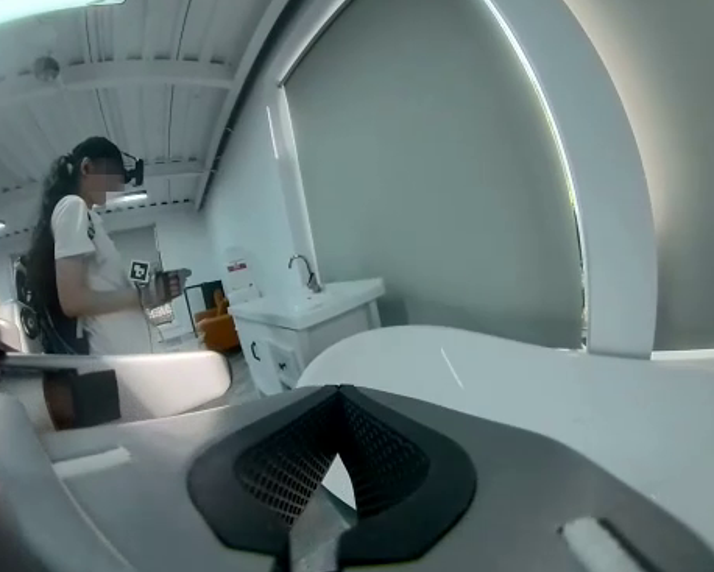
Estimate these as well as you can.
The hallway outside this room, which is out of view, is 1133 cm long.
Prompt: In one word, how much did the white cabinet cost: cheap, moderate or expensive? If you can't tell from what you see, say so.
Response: Unknown

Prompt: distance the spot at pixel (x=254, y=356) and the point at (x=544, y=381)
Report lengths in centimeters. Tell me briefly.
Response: Just about 140.8 centimetres.

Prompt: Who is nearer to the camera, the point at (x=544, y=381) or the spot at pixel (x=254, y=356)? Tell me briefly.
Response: The point at (x=544, y=381), by the look of it.

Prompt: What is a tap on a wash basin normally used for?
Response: It is normally used to turn the flow of water on and off.

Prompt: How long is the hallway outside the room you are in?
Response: The hallway outside the room is 1133 cm long.

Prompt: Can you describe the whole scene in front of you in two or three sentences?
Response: My black gripper fingers are in the foreground, over a smooth pale surface in a bright room with a large grey panel or blind. To the left, a person with long dark hair and a white shirt stands wearing a headset and a device on one hand. Behind them are a white cabinet with a basin and tap, and something orange further back.

